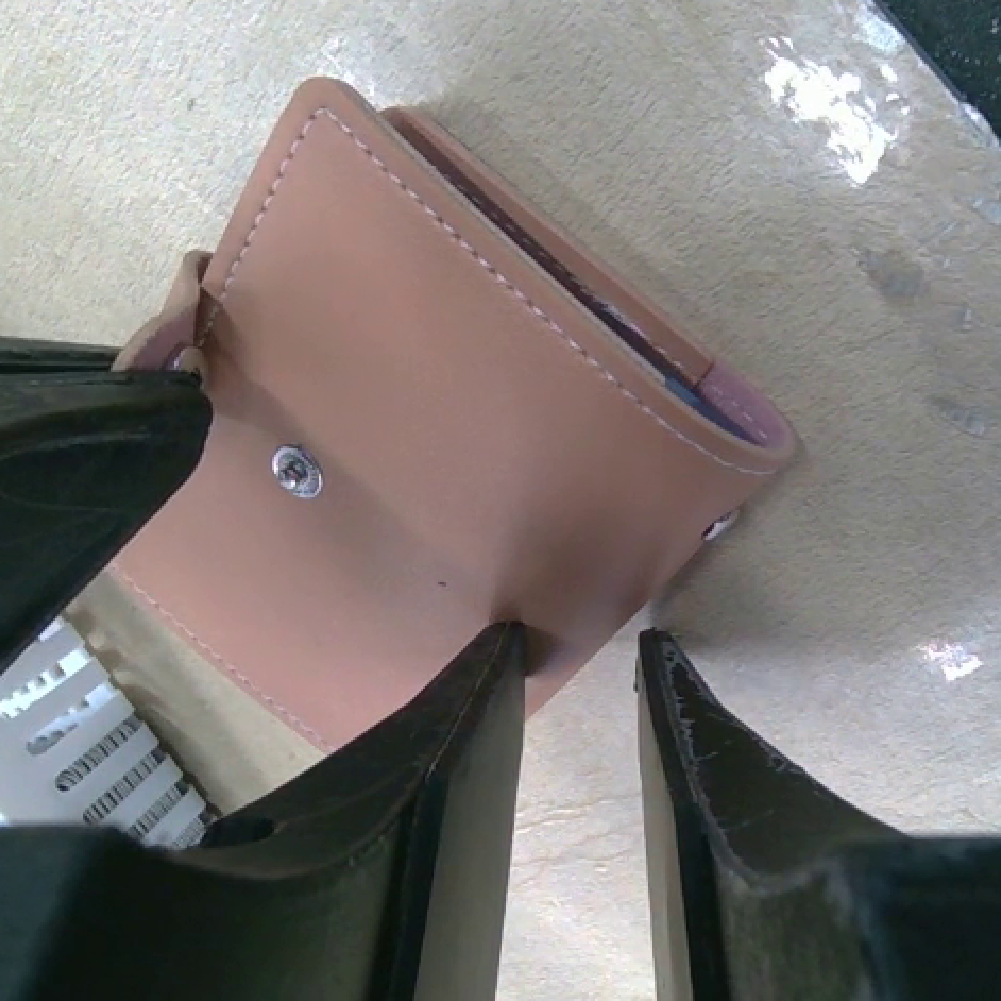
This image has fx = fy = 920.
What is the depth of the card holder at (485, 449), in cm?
13.1
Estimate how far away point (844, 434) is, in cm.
12.7
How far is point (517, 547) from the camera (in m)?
0.13
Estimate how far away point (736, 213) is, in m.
0.12
